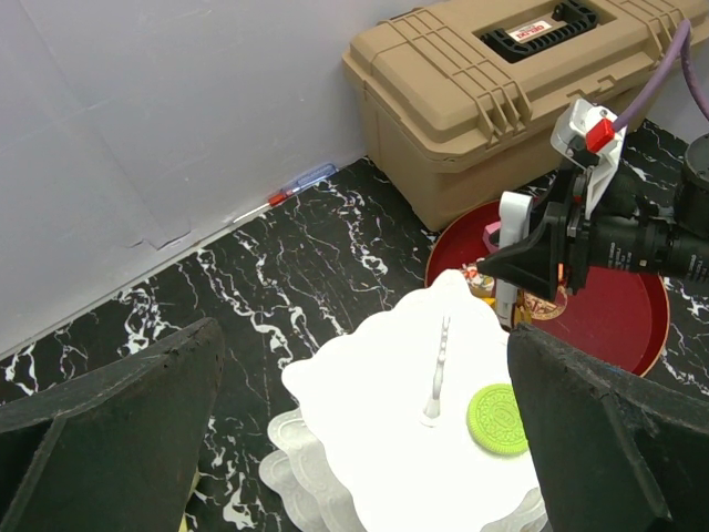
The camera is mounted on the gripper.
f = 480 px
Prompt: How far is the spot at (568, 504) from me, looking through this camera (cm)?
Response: 10.2 centimetres, roughly.

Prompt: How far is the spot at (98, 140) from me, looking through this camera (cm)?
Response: 56.3 centimetres, roughly.

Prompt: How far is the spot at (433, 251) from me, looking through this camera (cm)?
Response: 64.5 centimetres, roughly.

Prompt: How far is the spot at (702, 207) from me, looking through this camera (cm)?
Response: 31.0 centimetres, roughly.

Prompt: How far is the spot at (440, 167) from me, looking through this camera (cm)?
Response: 54.2 centimetres, roughly.

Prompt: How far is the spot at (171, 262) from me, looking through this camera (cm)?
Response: 70.4 centimetres, roughly.

